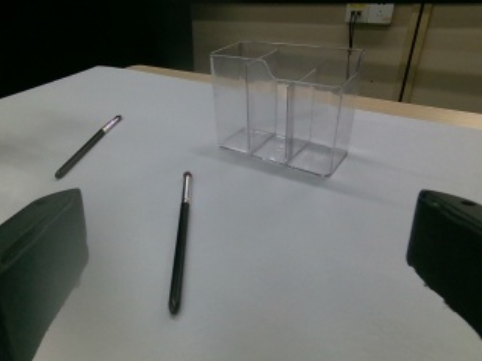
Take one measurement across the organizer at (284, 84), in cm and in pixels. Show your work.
Physical size ≈ 11.4 cm
Edge pixels: (278, 161), (287, 44)
Size in pixels = √((287 - 278)² + (161 - 44)²) = 117 px
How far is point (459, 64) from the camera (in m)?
1.232
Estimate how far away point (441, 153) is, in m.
0.324
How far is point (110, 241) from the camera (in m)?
0.256
